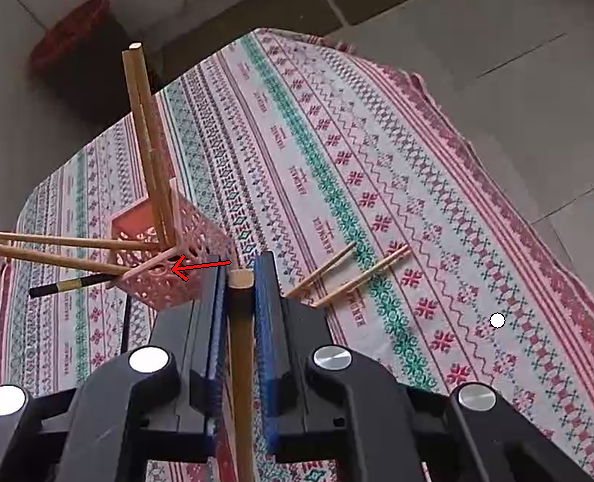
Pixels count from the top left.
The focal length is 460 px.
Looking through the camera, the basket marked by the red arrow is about 34 cm away.
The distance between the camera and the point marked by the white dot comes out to 31 cm.
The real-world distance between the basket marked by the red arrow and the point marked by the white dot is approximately 24 cm.
